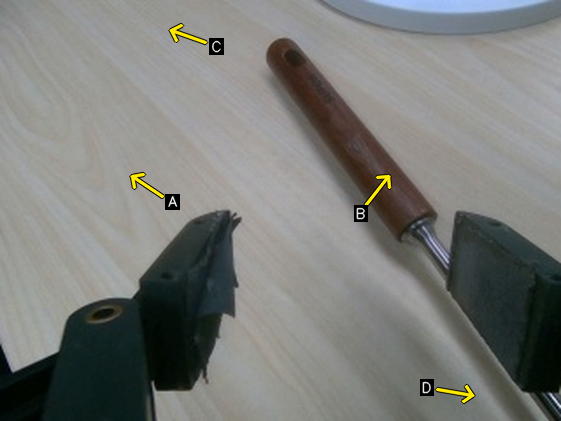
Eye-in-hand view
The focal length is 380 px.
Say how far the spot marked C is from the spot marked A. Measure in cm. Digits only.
10.9
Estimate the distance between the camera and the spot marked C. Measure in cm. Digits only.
24.0
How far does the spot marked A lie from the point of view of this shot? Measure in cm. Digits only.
18.7
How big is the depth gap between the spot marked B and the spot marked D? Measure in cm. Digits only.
2.2
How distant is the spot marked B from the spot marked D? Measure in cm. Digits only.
7.9
